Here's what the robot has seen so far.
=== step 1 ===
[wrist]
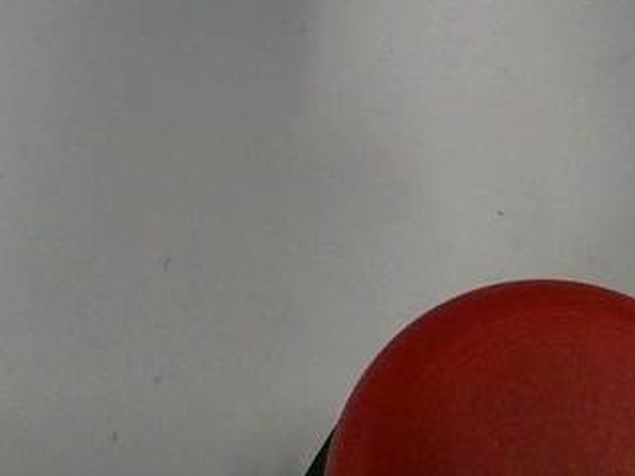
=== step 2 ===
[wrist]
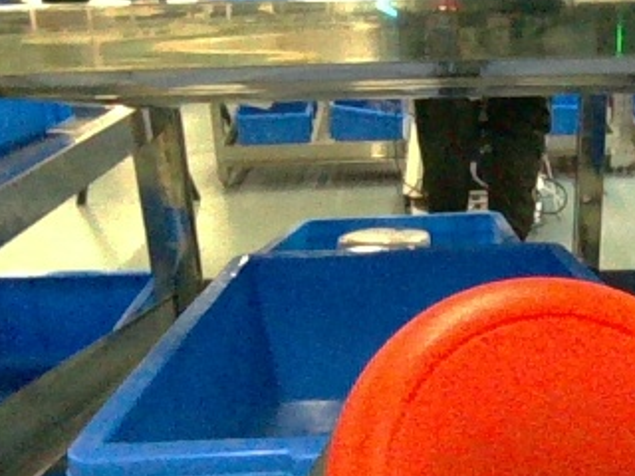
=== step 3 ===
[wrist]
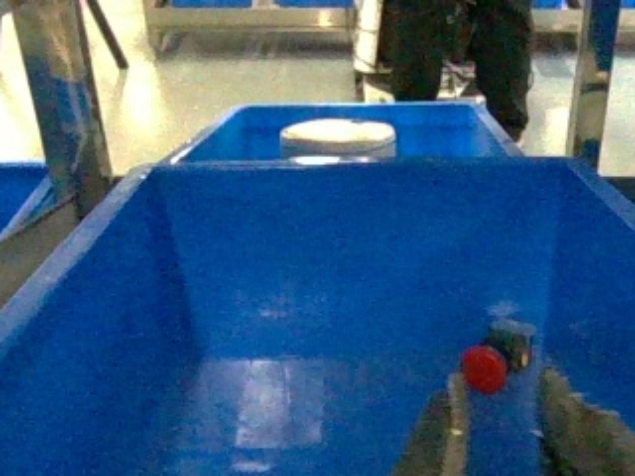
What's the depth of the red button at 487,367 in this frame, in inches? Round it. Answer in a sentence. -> That's 24 in.
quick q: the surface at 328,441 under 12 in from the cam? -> no
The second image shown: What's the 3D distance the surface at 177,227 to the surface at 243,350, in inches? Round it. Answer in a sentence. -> They're about 22 in apart.
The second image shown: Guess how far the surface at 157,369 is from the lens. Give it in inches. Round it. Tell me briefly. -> About 22 in.
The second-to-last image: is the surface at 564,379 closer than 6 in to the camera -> yes
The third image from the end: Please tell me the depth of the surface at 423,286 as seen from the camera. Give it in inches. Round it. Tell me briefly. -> Depth: 5 in.
